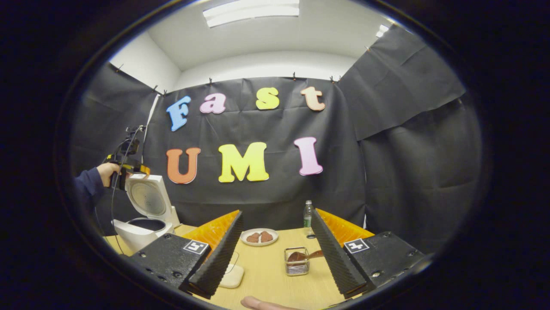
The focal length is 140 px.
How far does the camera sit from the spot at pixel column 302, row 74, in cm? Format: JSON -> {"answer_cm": 123.2}
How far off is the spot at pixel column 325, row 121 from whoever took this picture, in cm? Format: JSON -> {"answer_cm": 103.0}
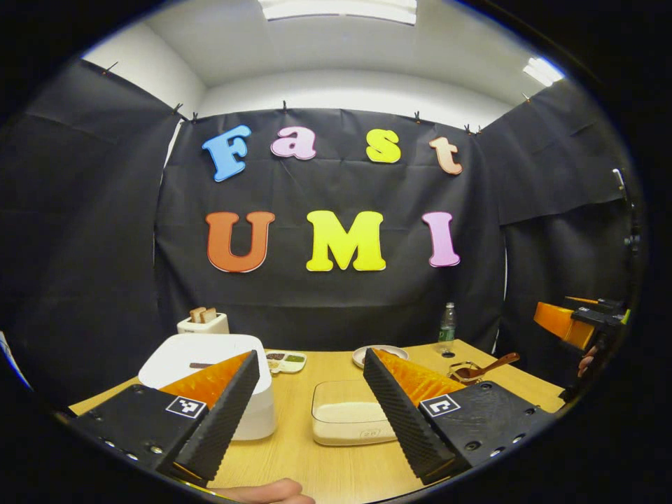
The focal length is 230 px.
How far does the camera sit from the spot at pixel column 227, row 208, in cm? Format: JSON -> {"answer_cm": 89.1}
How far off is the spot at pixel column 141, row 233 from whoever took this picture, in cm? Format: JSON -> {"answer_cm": 68.7}
